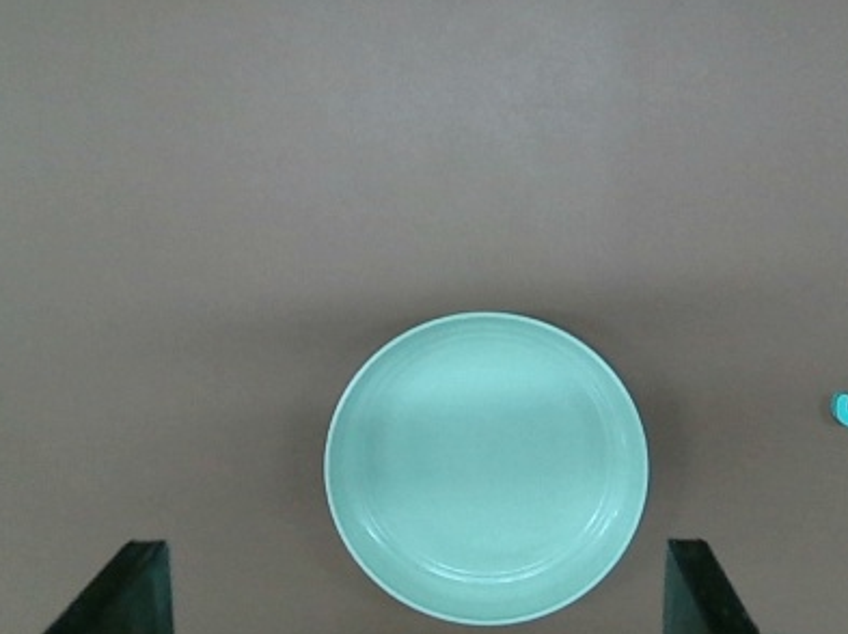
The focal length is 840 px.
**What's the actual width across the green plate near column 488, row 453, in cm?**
Close to 19.6 cm.

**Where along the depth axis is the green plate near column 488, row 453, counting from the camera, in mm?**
It's about 528 mm away.

